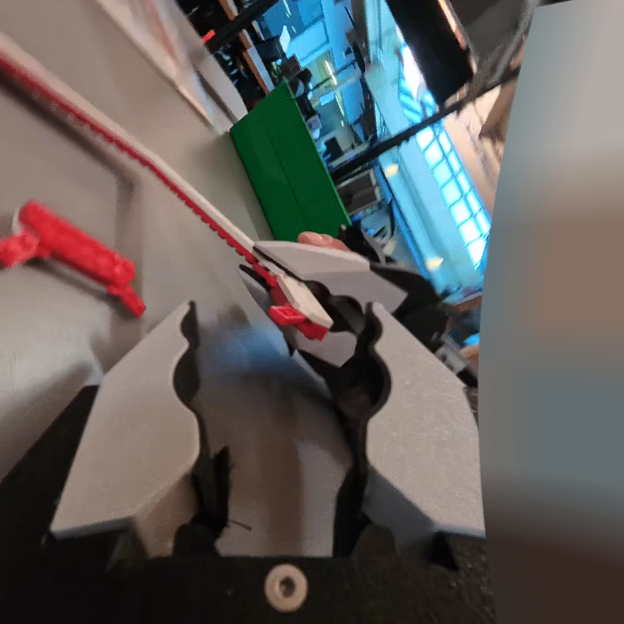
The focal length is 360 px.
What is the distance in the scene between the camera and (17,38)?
0.567 ft

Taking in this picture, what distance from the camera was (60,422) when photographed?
0.07 m

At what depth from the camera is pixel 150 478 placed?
63mm

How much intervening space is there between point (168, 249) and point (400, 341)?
0.17 meters

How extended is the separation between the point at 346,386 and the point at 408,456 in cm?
19.0

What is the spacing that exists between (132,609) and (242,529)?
0.474 ft

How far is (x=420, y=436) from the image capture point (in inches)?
3.05

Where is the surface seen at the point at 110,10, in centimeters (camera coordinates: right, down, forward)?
(-16.5, -24.4, 29.9)

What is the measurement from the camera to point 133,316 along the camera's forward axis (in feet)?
0.54

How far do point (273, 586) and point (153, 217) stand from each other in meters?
0.22

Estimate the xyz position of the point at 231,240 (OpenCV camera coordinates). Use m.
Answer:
(-0.043, -0.037, 0.189)

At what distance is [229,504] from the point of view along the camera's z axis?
168mm

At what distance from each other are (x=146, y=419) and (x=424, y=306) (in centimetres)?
19.8

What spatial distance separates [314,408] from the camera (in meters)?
0.35

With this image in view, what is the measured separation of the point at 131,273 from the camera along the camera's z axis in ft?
0.53

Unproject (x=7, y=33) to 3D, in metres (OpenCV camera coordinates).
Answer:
(-0.143, -0.130, 0.167)

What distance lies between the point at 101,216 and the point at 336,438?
30.7 centimetres

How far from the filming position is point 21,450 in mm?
93
